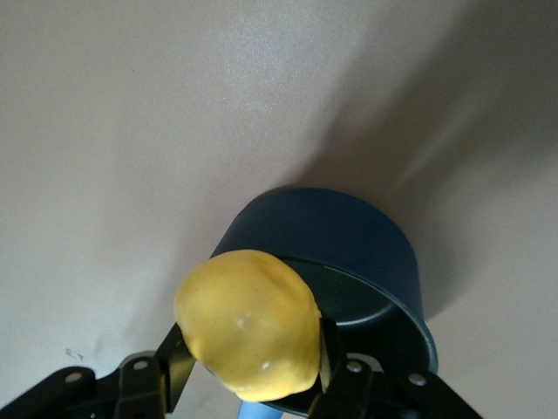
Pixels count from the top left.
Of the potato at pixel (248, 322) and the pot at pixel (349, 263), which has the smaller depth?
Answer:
the potato
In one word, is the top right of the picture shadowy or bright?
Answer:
Shadowy
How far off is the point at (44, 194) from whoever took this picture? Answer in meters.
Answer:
approx. 0.321 metres
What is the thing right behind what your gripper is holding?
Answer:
It is a dark blue, round container that looks like a pot or a cup.
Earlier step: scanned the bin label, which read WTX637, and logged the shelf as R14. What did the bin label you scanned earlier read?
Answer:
It read WTX637.
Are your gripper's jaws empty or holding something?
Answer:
They are holding a lumpy yellow object.
